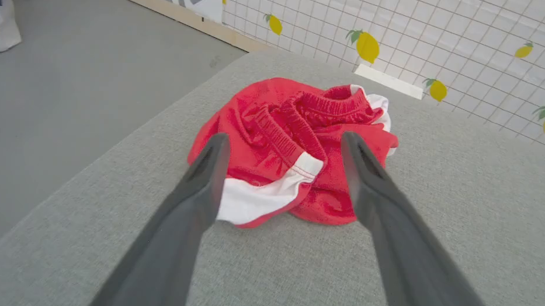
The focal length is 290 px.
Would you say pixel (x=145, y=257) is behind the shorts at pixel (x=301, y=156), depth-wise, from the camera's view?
No
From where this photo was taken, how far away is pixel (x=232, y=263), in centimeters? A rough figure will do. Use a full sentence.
The camera is separated from pixel (x=232, y=263) by 23 cm.
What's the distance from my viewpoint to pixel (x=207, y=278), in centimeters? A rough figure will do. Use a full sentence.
The z-distance from the camera to pixel (x=207, y=278) is 22 cm.
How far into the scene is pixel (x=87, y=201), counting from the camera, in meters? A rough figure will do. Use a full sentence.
The camera is separated from pixel (x=87, y=201) by 0.26 m.
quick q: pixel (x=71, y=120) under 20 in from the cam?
No
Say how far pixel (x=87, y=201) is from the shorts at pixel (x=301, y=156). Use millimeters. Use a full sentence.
Going straight from pixel (x=87, y=201) to the shorts at pixel (x=301, y=156) covers 195 mm.
